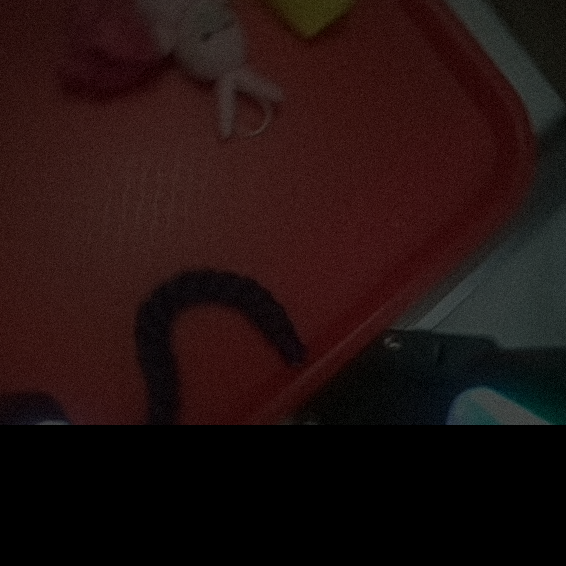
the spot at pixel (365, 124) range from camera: 28.6 cm
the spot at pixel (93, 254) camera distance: 24.8 cm
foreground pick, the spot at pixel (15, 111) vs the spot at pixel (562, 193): The spot at pixel (15, 111)
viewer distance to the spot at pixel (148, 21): 25.1 cm
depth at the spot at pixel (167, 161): 26.3 cm
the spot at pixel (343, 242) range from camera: 27.2 cm
